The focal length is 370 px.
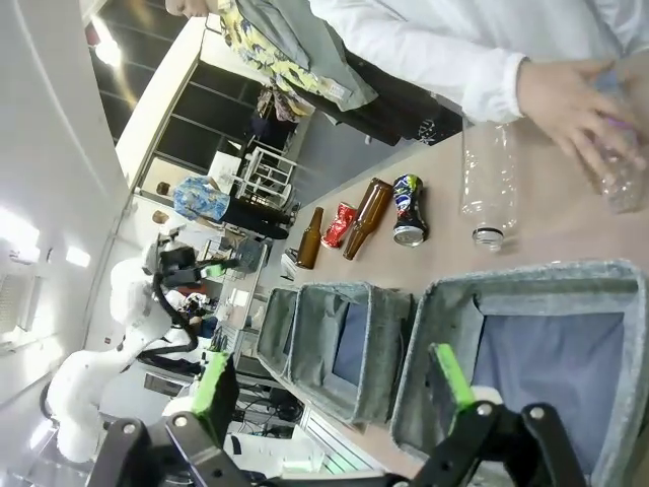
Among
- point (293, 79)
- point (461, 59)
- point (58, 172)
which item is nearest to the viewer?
point (461, 59)

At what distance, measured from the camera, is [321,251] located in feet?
3.491

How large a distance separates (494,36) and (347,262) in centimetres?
60.8

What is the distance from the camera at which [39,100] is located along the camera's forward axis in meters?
1.781

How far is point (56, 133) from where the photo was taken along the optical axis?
2222 mm

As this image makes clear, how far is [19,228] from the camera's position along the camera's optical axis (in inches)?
81.53

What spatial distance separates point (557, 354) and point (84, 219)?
173.53 inches

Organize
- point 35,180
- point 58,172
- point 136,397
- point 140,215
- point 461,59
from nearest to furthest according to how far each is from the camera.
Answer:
point 461,59 → point 35,180 → point 58,172 → point 136,397 → point 140,215

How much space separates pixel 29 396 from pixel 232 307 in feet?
8.554

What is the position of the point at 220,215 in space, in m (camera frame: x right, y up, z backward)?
(-1.172, 0.401, -3.996)

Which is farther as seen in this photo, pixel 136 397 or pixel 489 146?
pixel 136 397

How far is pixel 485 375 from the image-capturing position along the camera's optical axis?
40.7 cm

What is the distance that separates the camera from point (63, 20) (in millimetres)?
1590

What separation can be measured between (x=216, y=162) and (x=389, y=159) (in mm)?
3189

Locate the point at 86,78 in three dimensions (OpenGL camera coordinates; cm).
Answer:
(-199.1, 144.4, -235.7)

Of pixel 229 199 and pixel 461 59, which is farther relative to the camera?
pixel 229 199

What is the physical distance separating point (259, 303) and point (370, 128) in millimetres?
1506

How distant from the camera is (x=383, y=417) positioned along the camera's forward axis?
52.4 centimetres

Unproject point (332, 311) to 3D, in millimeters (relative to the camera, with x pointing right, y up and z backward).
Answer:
(17, -135, -805)

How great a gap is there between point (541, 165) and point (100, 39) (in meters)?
5.699

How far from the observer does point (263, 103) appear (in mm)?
5039

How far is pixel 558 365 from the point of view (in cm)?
31.9

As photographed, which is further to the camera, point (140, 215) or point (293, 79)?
point (140, 215)
